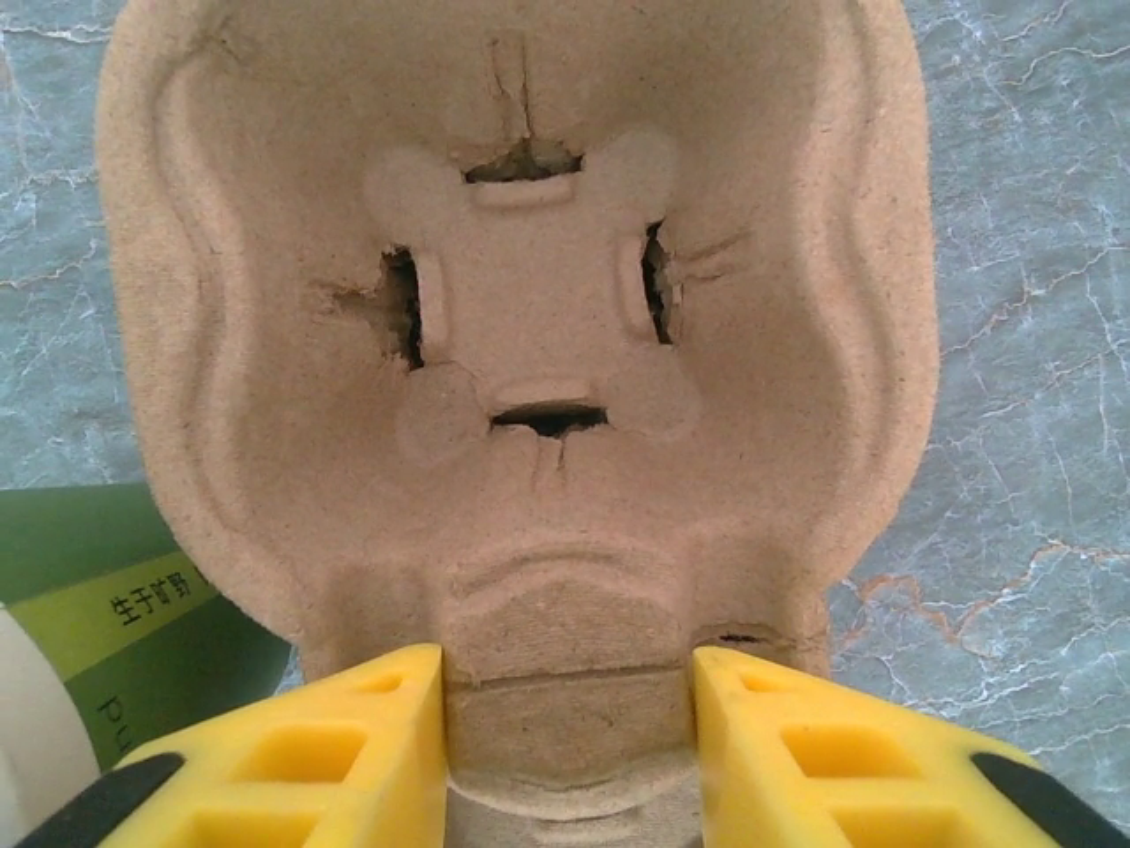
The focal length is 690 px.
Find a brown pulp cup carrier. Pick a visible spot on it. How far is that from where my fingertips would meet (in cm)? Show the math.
Where the fingertips would meet: at (574, 678), depth ≈ 9.3 cm
Brown pulp cup carrier: at (530, 354), depth ≈ 12.1 cm
Ahead = object depth - fingertip depth = 12.1 - 9.3 = 2.8 cm
Right of the fingertips ≈ -0.8 cm
Down from the fingertips ≈ -4.6 cm
Total distance = √(ahead² + right² + down²) = √(2.8² + (-0.8)² + (-4.6)²) = 5.4 cm
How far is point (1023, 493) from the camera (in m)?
0.18
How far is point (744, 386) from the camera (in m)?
0.11
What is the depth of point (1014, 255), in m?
0.18
